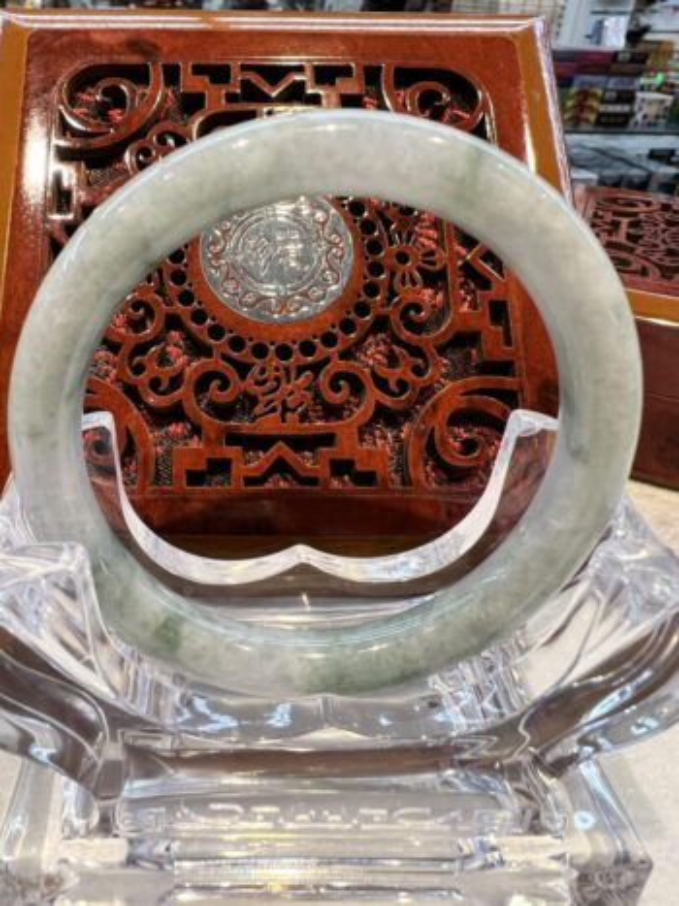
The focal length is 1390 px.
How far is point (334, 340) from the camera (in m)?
0.220
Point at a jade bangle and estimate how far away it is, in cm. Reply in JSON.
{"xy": [377, 175], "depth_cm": 16.1}
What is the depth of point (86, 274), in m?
0.160
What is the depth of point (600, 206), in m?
0.273
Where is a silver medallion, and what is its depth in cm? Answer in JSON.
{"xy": [280, 260], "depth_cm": 21.7}
